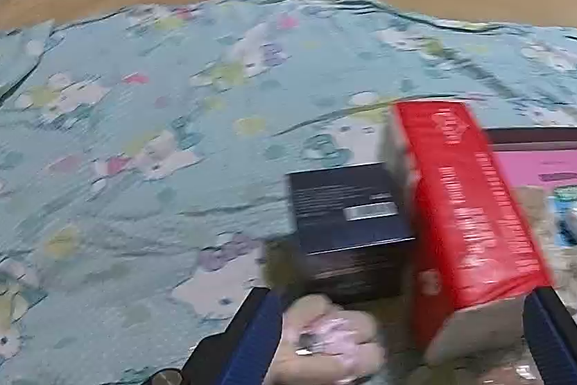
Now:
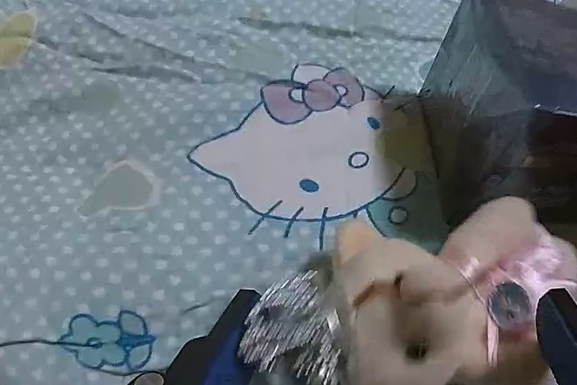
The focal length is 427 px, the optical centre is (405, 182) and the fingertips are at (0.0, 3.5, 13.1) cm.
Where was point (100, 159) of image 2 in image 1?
[127, 301]
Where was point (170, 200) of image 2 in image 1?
[161, 317]
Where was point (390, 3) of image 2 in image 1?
[272, 175]
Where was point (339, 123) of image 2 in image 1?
[240, 265]
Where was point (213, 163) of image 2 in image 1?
[180, 297]
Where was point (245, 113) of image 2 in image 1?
[192, 268]
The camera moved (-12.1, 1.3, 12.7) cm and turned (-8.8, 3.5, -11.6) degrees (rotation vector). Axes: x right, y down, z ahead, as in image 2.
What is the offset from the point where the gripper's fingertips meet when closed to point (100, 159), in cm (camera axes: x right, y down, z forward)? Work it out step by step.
In image 1: (127, 301)
Lens distortion: too large to triangulate
Estimated depth ~ 11.9 cm
Right of the camera ~ -10.5 cm
Down from the camera ~ -0.8 cm
From the fingertips = (right, down, depth) - fingertips = (-10.5, -0.8, 11.9) - (0.0, 3.5, 13.1) = (-10.5, -4.3, -1.2) cm
If I closed now, would that point be between the fingertips? no
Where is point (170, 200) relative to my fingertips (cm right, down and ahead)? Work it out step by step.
In image 1: (161, 317)
Lens distortion: too large to triangulate
Estimated depth ~ 12.3 cm
Right of the camera ~ -7.6 cm
Down from the camera ~ 0.6 cm
From the fingertips = (right, down, depth) - fingertips = (-7.6, 0.6, 12.3) - (0.0, 3.5, 13.1) = (-7.6, -2.9, -0.8) cm
If I closed now, would that point be between the fingertips? no
